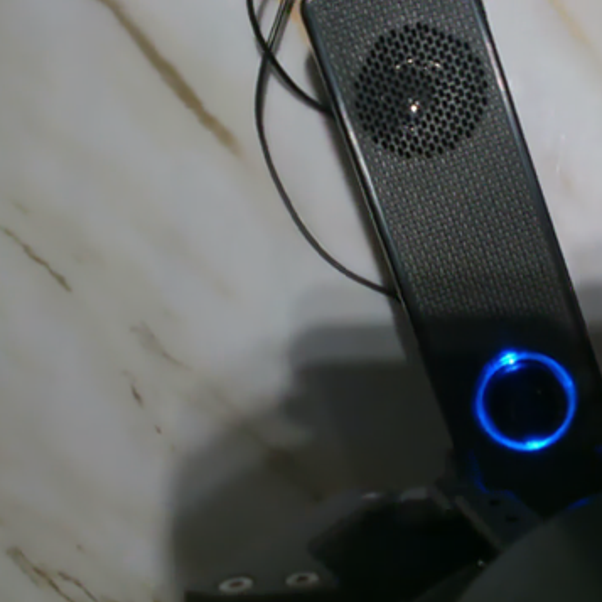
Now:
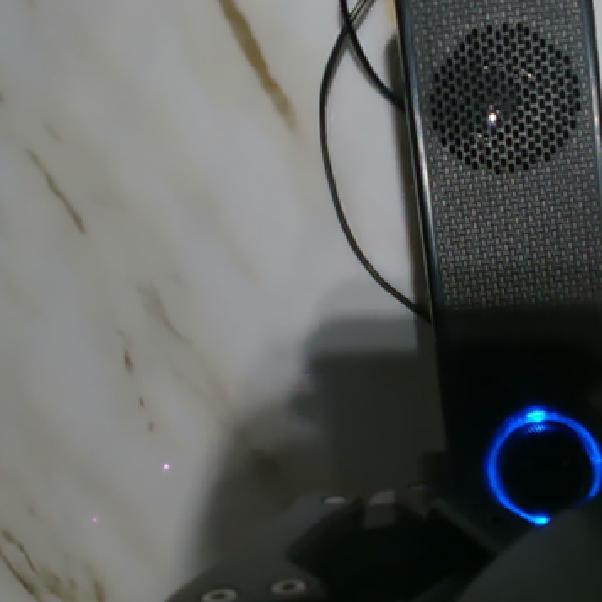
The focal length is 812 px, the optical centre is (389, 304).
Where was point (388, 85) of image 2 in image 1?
[315, 98]
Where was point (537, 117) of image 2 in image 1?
[451, 101]
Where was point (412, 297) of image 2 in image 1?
[378, 281]
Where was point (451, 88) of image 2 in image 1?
[371, 92]
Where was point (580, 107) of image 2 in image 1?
[487, 84]
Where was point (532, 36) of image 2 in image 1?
[431, 31]
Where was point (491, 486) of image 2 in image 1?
[482, 425]
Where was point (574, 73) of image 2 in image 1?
[475, 56]
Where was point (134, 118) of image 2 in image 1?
[91, 176]
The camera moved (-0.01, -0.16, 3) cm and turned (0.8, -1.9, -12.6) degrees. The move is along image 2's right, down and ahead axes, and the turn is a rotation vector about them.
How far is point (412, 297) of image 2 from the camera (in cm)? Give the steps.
Match in image 1: (378, 281)
Lens distortion: small
With the camera's turn undone = (378, 281) rotated by (-0.8, 1.9, 12.6) degrees = (409, 293)
Shift in y = 293 − 297 = -4 px, too small to triangulate
Depth by eye ≈ 30.5 cm
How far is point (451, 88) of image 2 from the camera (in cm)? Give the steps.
Match in image 1: (371, 92)
Lens distortion: small
With the camera's turn undone = (371, 92) rotated by (-0.8, 1.9, 12.6) degrees = (443, 108)
Shift in y = 108 − 88 = 20 px
Pixels from centre = 108 − 304 = -196 px
Depth = (focal length × move down − pixels from centre × move ahead) / shift = (812 × (-0.16) − (-196) × 3) / 20 = (-129.92 − (-588)) / 20 = 458.08 / 20 = 22.9 cm
